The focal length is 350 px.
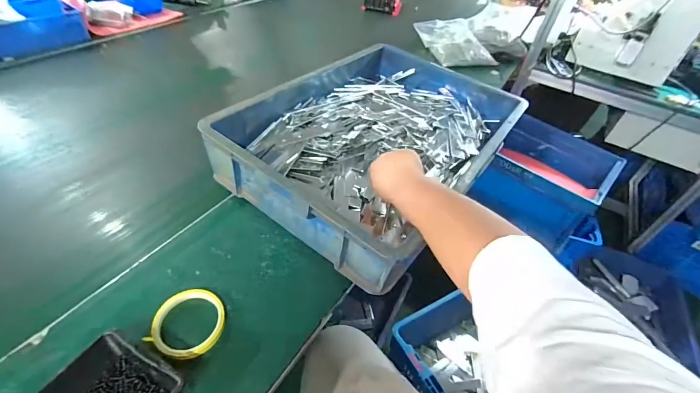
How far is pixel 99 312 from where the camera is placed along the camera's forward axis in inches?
18.74

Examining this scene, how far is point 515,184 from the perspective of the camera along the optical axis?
3.867 ft

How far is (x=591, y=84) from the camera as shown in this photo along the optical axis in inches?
53.44

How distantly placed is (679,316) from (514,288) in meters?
1.616

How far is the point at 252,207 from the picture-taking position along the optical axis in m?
0.644

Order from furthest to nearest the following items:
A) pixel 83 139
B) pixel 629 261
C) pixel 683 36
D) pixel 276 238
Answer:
pixel 629 261, pixel 683 36, pixel 83 139, pixel 276 238

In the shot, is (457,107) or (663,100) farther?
(663,100)

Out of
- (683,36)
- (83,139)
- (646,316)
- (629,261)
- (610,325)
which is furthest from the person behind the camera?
(629,261)

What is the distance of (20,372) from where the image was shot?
41.9 cm

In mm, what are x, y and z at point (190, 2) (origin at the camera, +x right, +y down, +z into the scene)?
(-640, -779, 1399)

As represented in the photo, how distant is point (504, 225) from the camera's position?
1.341ft

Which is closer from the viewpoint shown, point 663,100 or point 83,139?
point 83,139

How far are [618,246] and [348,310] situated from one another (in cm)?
135.3

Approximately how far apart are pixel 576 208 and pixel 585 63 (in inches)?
24.81

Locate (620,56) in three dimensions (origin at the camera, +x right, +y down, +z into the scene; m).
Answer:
(0.990, -0.513, 1.278)

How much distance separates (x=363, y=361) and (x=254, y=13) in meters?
1.415

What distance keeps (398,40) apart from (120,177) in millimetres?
1156

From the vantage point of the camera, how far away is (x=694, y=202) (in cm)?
137.4

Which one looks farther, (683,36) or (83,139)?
(683,36)

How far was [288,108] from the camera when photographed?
0.748m

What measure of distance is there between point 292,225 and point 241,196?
0.123 meters

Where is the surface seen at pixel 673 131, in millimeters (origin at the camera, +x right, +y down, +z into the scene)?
(1147, -231, 1240)

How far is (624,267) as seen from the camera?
160.9 cm
